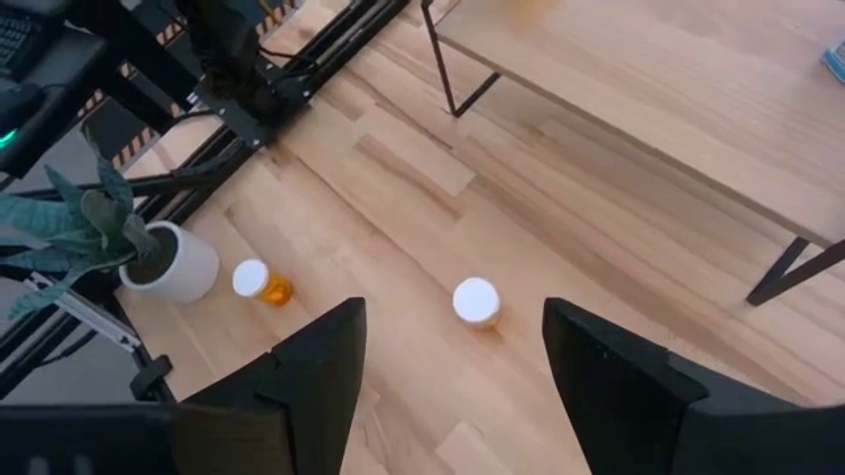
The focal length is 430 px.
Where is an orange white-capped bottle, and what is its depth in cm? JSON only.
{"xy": [259, 284], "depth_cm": 48.5}
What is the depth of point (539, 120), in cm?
55.7
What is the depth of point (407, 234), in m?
0.543
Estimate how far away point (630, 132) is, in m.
0.356
